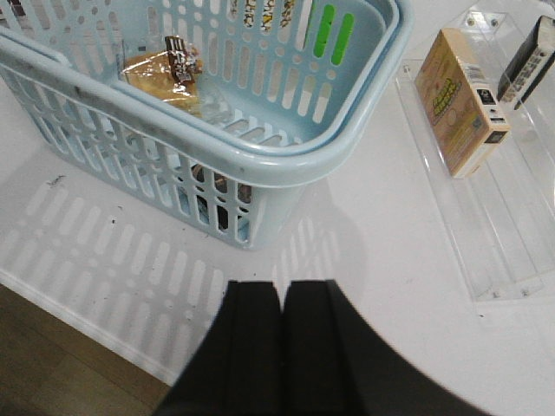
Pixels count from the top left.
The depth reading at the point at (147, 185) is 408 mm.
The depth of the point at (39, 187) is 416 mm.
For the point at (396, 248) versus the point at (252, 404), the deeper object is the point at (396, 248).
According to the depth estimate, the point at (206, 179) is 311 mm from the camera.
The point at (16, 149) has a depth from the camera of 436 mm.
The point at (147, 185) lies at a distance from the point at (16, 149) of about 148 mm.
